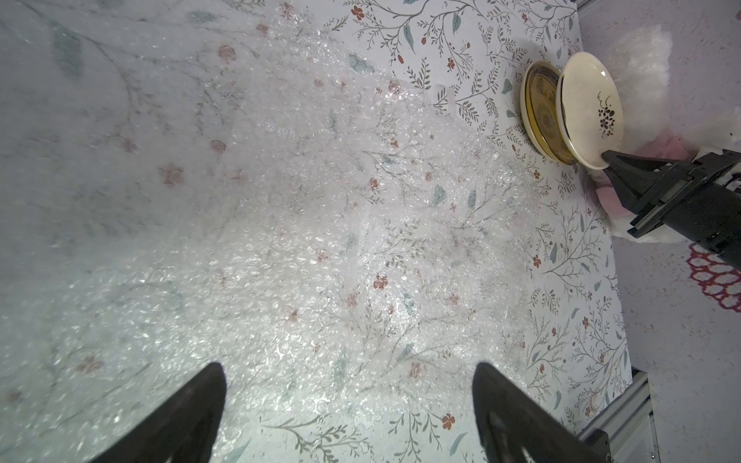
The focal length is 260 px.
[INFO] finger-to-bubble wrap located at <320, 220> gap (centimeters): 15
